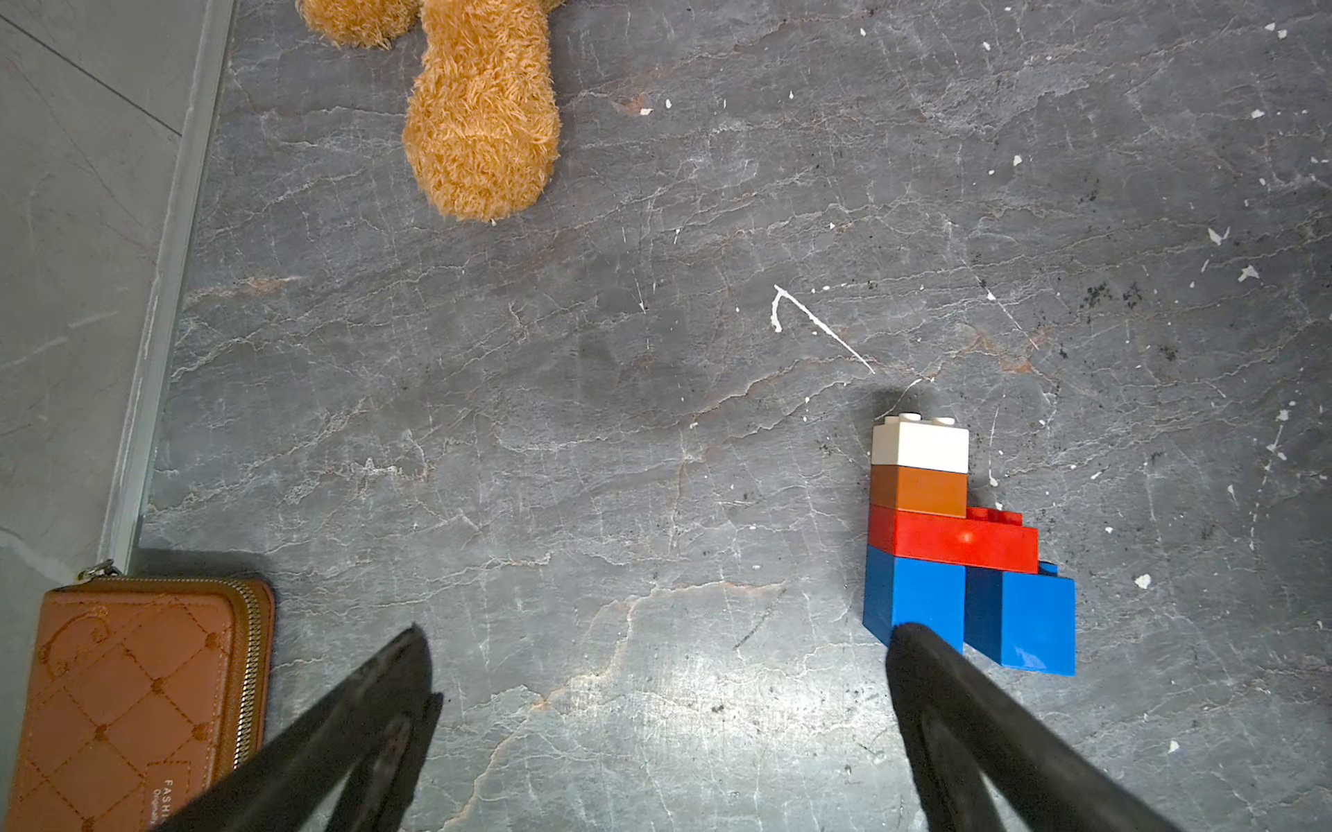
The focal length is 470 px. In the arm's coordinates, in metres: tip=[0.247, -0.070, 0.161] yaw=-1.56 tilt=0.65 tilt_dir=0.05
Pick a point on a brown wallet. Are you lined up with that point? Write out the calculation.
Brown wallet: pixel (138, 690)
Going straight down, the gripper lands at: (674, 556)
Error right in the image: about -0.250 m
Error up in the image: about -0.053 m
Image right, in the arm's axes = (cos(yaw), sin(yaw)) = (cos(-1.56), sin(-1.56)) = (0.011, -1.000)
Image up, in the arm's axes = (-sin(yaw), cos(yaw)) = (1.000, 0.011)
Move = error right * image right + error up * image up = -0.250 * (0.011, -1.000) + (-0.053) * (1.000, 0.011) = (-0.056, 0.249) m
Goal = tip + move = (0.247, -0.070) + (-0.056, 0.249) = (0.191, 0.179) m
Distance to move = sqrt((-0.056)^2 + 0.249^2) = 0.255 m
Lined up (within 0.02 m)? 0.255 >= 0.02, so no
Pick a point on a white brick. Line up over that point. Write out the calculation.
White brick: pixel (920, 446)
Going straight down, the gripper lands at: (674, 556)
Error right in the image: about 0.115 m
Error up in the image: about 0.050 m
Image right, in the arm's axes = (cos(yaw), sin(yaw)) = (cos(-1.56), sin(-1.56)) = (0.011, -1.000)
Image up, in the arm's axes = (-sin(yaw), cos(yaw)) = (1.000, 0.011)
Move = error right * image right + error up * image up = 0.115 * (0.011, -1.000) + 0.050 * (1.000, 0.011) = (0.051, -0.114) m
Goal = tip + move = (0.247, -0.070) + (0.051, -0.114) = (0.298, -0.184) m
Distance to move = sqrt(0.051^2 + (-0.114)^2) = 0.125 m
Lined up already (within 0.02 m)? 0.125 >= 0.02, so no
